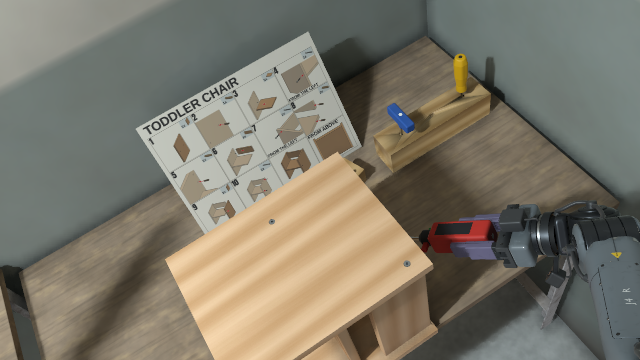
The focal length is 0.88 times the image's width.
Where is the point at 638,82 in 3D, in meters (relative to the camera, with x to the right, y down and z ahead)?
(0.537, -0.164, 0.956)

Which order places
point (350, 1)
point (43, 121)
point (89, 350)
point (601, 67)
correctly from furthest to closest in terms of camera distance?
point (350, 1), point (89, 350), point (43, 121), point (601, 67)

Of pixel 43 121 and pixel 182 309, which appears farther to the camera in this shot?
pixel 182 309

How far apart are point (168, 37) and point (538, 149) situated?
83.0cm

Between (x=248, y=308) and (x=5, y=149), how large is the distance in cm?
63.9

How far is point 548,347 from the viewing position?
1.750 m

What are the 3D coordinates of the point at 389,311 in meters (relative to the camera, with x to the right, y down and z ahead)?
(0.112, 0.211, 0.910)

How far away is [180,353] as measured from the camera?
116.0cm

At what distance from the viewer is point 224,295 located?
2.858 feet

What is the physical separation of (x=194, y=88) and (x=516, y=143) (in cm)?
73.5

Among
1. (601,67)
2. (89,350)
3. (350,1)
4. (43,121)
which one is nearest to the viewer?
(601,67)

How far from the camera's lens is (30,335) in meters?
1.549

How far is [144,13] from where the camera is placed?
1.081 metres

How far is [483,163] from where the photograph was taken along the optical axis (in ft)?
4.165

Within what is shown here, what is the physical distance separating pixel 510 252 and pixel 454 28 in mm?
719

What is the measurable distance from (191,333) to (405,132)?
633mm

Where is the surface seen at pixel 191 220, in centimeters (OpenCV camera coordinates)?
(-30.4, 9.6, 133.9)

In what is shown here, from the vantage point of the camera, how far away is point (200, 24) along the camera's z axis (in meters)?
1.160

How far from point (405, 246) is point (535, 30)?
56.4 cm

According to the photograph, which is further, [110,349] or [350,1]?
[350,1]

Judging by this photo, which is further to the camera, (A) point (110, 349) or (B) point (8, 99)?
(A) point (110, 349)

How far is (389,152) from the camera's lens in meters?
1.250

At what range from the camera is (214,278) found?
891 millimetres
